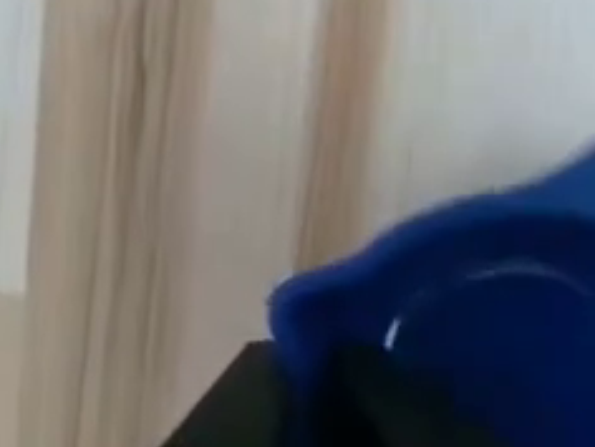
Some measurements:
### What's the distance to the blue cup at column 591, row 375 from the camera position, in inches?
4.0

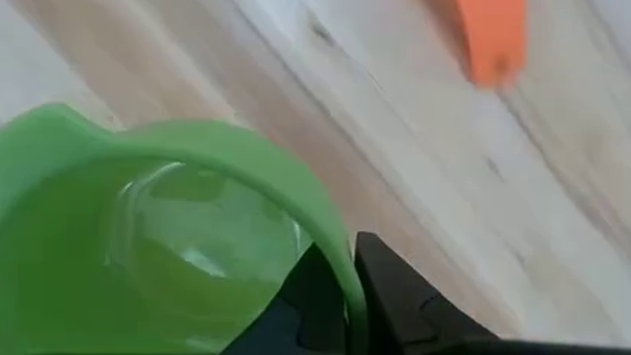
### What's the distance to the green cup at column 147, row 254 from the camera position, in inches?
5.2

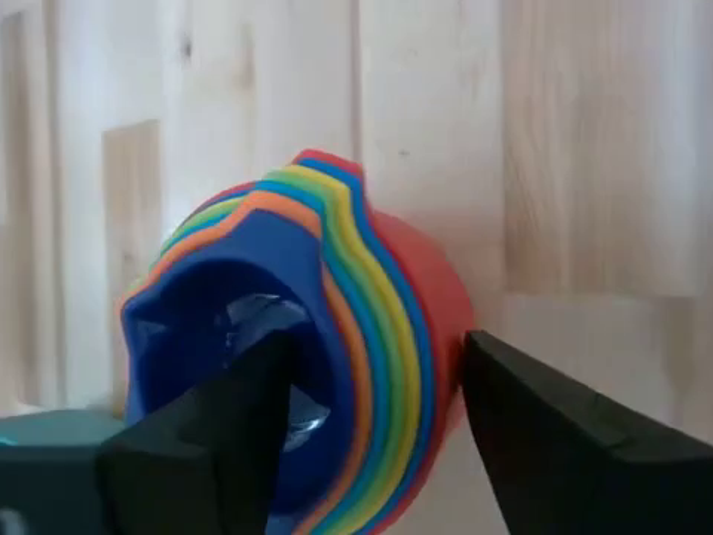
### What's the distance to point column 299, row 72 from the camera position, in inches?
6.0

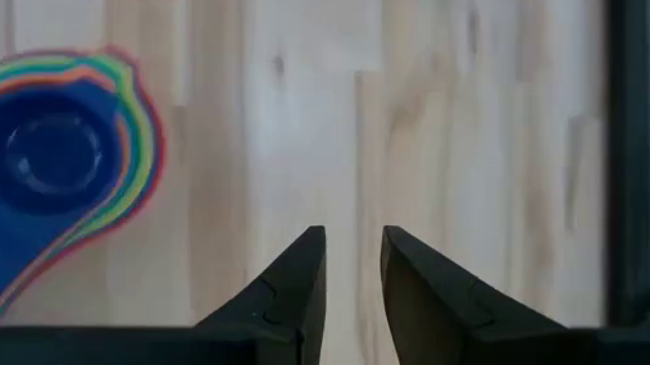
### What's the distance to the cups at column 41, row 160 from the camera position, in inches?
6.5

